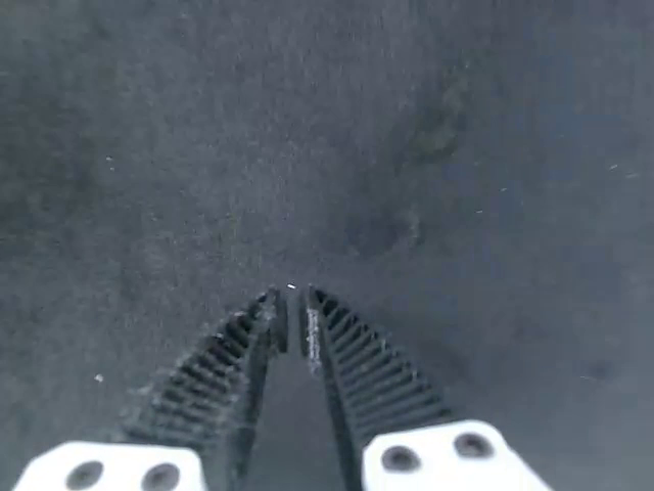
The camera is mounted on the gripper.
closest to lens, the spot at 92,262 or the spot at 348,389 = spot at 348,389
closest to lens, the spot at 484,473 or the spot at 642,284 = spot at 484,473
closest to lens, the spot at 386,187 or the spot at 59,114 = spot at 59,114
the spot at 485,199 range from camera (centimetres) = 19.1
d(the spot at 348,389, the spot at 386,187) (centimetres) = 10.5
